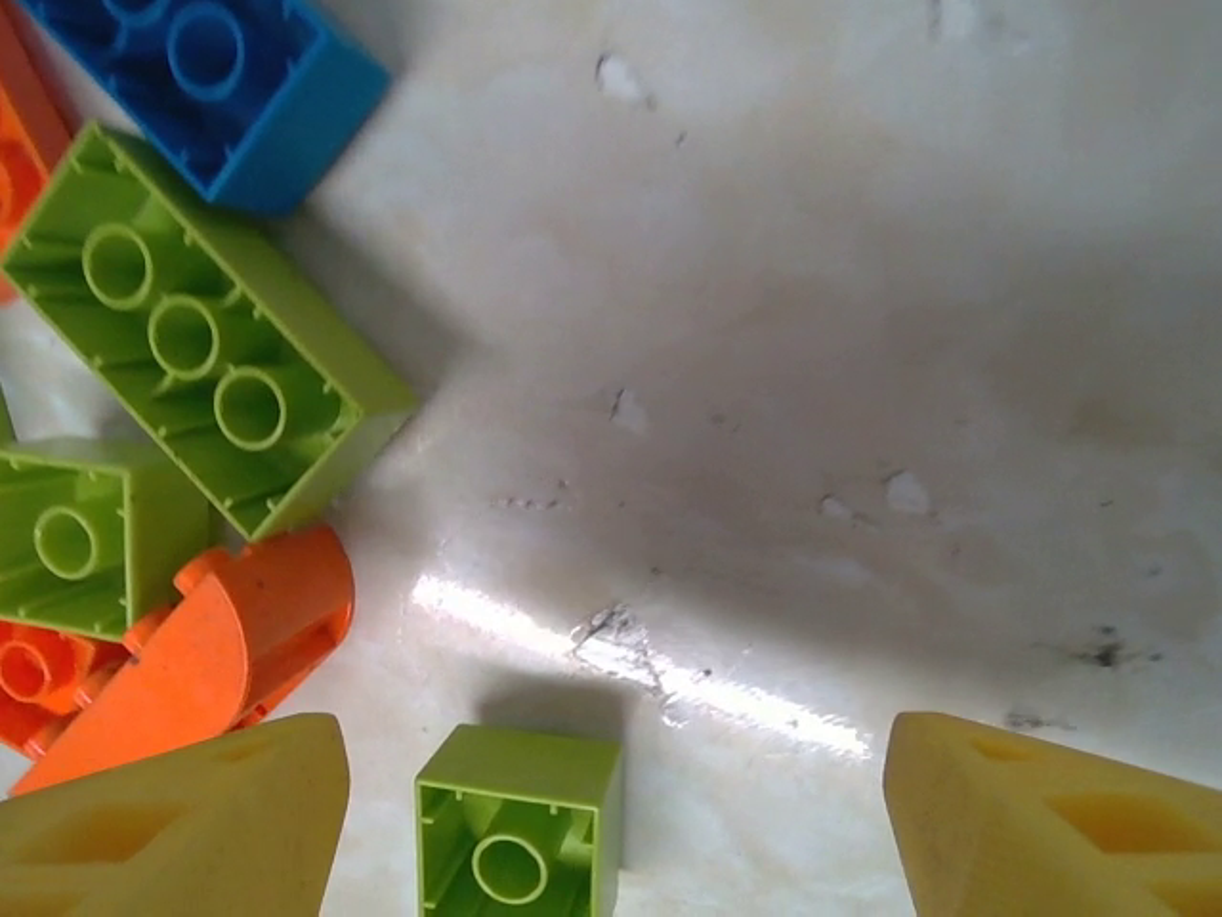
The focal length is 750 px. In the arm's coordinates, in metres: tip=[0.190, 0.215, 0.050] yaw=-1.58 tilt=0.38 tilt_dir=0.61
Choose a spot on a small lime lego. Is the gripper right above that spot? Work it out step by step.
Small lime lego: pixel (516, 835)
Spot straight below the gripper: (667, 630)
Offset right in the image: about -0.022 m
Offset up in the image: about -0.029 m
Image right, in the arm's axes = (cos(yaw), sin(yaw)) = (cos(-1.58), sin(-1.58)) = (-0.009, -1.000)
Image up, in the arm's axes = (-sin(yaw), cos(yaw)) = (1.000, -0.009)
Move = offset right * image right + offset up * image up = -0.022 * (-0.009, -1.000) + (-0.029) * (1.000, -0.009) = (-0.029, 0.022) m
Target = tip + move = (0.190, 0.215) + (-0.029, 0.022) = (0.161, 0.237) m
Length of the move = sqrt((-0.029)^2 + 0.022^2) = 0.036 m
Lined up (within 0.02 m)? 0.036 >= 0.02, so no
